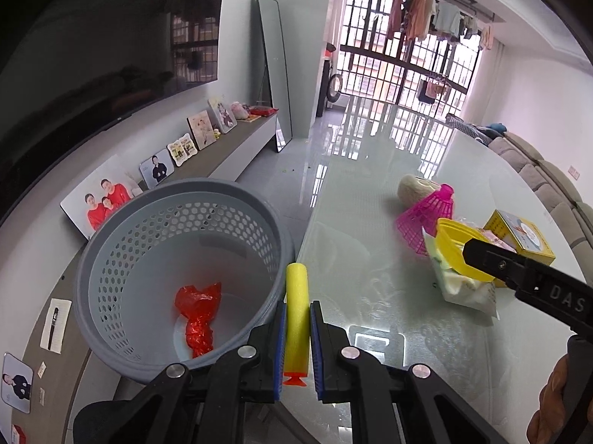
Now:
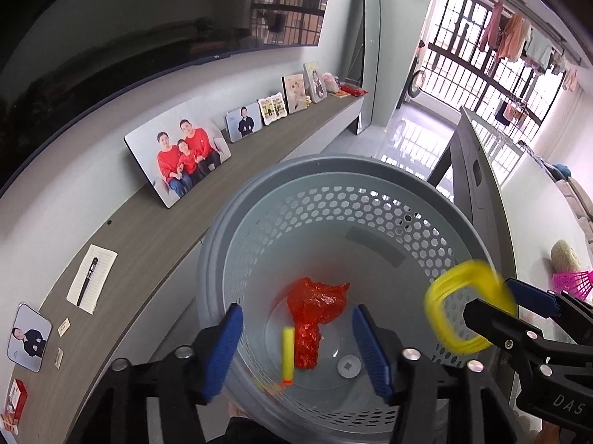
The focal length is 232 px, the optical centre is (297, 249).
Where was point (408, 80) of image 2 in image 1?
[324, 86]
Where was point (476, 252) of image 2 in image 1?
[271, 222]
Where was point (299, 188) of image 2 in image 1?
[139, 218]
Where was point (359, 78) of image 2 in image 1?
[269, 98]
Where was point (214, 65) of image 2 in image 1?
[122, 125]
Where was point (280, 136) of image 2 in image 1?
[190, 173]
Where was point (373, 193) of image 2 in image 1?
[198, 204]
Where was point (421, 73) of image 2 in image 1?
[337, 76]
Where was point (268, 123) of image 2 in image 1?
[180, 164]
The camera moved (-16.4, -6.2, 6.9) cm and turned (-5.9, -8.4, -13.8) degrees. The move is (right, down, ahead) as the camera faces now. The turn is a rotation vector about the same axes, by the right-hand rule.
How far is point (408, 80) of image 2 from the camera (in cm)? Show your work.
Same point in image 1: (324, 86)
Lens distortion: too large to triangulate
Depth: about 209.1 cm
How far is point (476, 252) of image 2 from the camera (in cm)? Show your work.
Same point in image 1: (271, 222)
Lens distortion: too large to triangulate
Depth: about 18.6 cm
